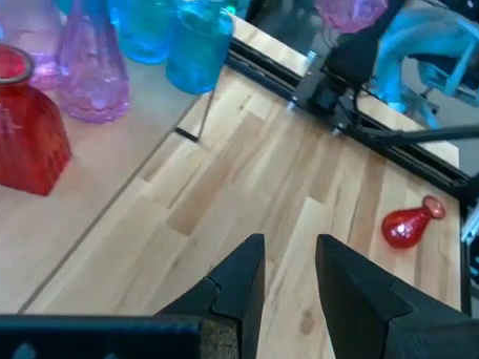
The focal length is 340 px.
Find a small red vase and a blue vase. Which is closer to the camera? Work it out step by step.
Small red vase: at (404, 223), depth ≈ 55.8 cm
Blue vase: at (204, 21), depth ≈ 35.4 cm
Comparison: 35.4 < 55.8
Closer to the camera: blue vase
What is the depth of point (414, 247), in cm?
60.9
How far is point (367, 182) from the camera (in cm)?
65.9
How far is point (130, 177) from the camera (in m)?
0.324
